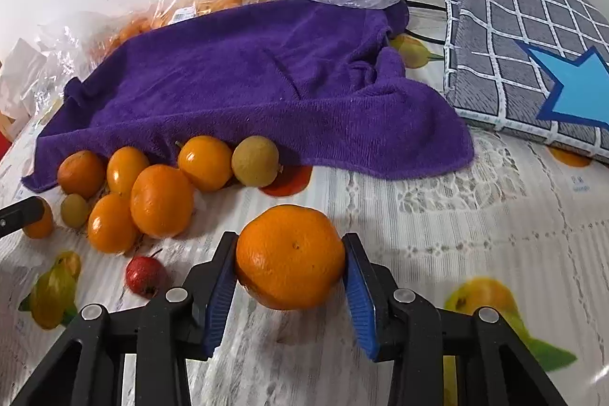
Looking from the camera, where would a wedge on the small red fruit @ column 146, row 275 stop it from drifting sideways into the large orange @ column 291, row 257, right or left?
Right.
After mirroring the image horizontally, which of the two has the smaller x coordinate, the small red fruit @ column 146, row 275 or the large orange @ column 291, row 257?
The large orange.
